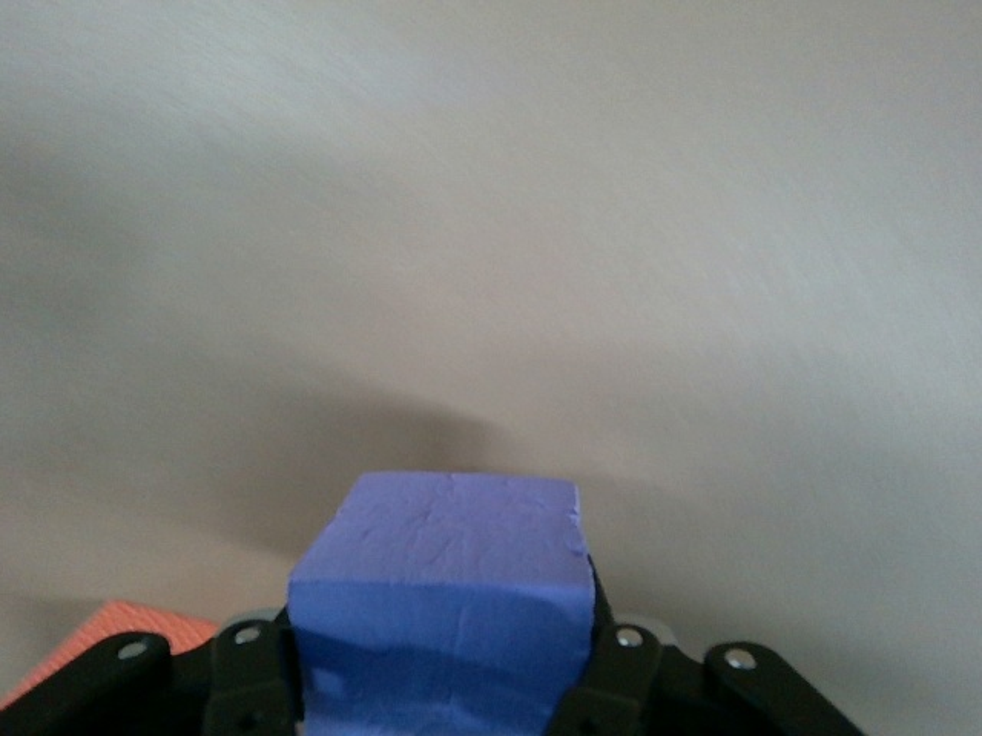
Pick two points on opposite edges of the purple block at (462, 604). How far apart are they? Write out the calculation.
Real size ≈ 5.8 cm
Endpoints: (289, 604), (593, 604)
Apparent size = 593 - 289 = 304 px
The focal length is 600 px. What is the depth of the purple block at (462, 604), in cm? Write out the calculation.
Depth = focal length * real size / apparent size = 600 * 5.8 / 304 = 11.4 cm
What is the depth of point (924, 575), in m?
0.224
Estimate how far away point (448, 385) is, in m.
0.212
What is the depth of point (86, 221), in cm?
20.2
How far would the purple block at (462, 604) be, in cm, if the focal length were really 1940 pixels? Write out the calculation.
Depth = focal length * real size / apparent size = 1940 * 5.8 / 304 = 37.0 cm
